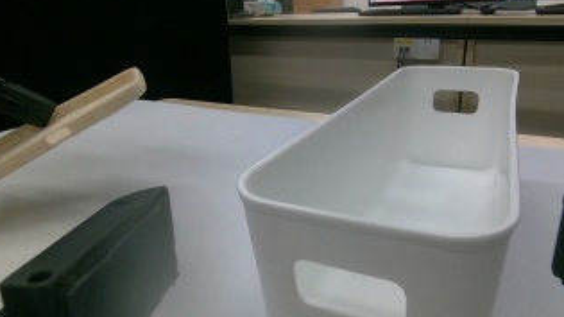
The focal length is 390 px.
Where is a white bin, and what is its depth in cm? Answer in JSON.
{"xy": [382, 205], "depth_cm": 31.8}
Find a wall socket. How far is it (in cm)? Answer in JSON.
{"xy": [421, 52], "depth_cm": 145.6}
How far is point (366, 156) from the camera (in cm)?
28.5
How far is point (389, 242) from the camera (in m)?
0.120
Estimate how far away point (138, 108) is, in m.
0.629
